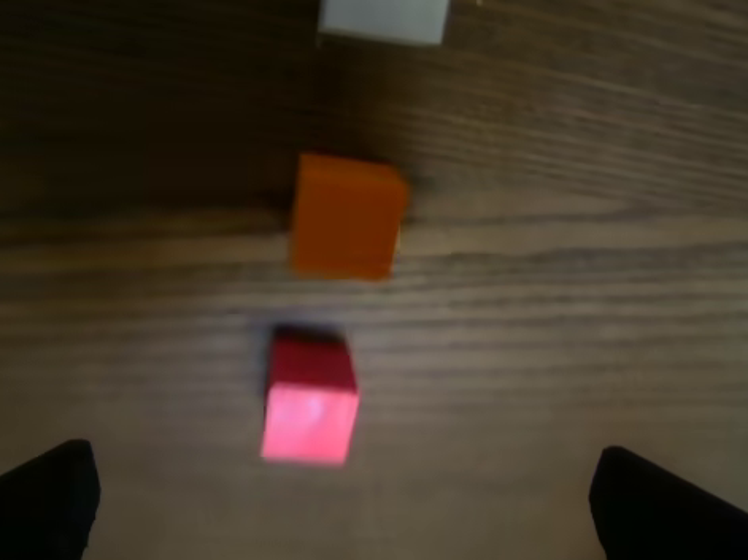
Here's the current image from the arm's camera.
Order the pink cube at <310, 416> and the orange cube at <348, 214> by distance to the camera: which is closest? The orange cube
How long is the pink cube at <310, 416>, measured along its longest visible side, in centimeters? 4.1 centimetres
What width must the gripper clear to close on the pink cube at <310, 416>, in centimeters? 2.6 centimetres
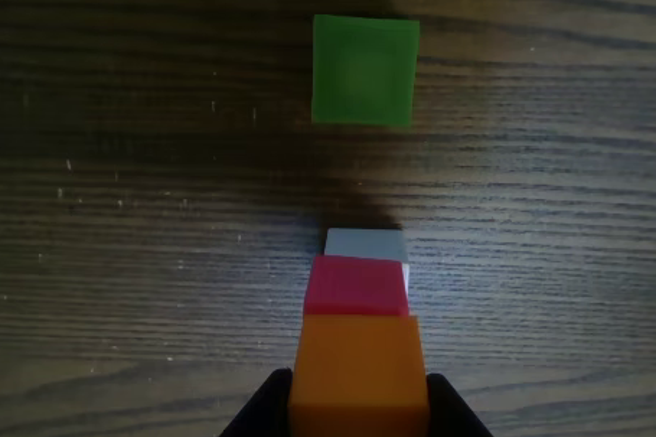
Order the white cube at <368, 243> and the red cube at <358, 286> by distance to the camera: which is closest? The red cube
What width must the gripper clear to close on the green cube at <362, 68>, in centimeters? 2.6 centimetres
